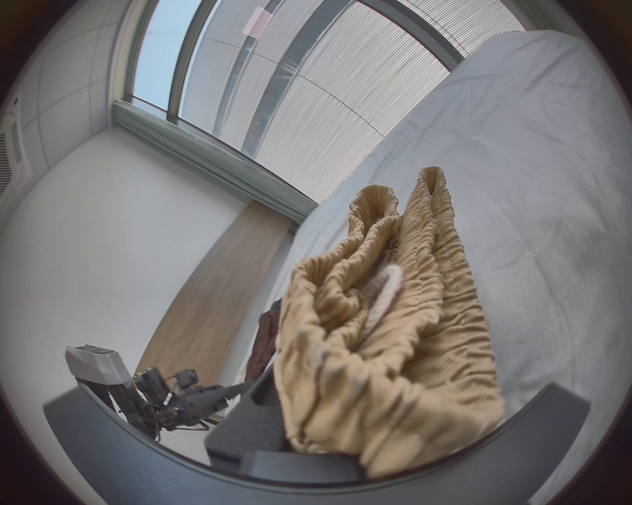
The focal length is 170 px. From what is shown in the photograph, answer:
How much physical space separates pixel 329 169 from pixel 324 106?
432 millimetres

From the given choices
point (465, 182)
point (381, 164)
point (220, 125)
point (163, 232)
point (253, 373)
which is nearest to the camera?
point (465, 182)

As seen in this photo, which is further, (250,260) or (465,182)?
(250,260)

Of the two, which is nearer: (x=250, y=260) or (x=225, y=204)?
(x=250, y=260)

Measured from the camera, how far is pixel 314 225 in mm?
1019

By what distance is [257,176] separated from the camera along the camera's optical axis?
3.892 ft

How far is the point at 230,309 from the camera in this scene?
0.877 m

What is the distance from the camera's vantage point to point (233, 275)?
987 millimetres

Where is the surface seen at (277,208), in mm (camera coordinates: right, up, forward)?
(-311, 365, 1369)

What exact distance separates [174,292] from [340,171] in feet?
4.315

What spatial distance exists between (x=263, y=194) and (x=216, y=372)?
1236mm

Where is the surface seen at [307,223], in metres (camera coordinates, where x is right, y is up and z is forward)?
(-0.056, 0.217, 1.245)

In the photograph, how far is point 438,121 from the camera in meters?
0.373

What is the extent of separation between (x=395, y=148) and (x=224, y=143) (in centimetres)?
135.4

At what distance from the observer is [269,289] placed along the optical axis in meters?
1.073

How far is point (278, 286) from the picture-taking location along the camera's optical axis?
36.62 inches

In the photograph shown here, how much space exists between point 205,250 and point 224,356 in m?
0.678

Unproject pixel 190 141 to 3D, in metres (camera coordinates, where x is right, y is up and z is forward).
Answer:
(-0.983, 0.876, 1.000)

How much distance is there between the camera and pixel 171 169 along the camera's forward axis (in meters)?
1.134

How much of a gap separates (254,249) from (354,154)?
3.103 ft

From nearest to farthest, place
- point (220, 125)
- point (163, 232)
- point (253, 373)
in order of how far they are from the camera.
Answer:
point (253, 373), point (163, 232), point (220, 125)

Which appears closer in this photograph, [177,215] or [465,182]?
[465,182]

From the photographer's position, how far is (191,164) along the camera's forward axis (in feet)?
3.835
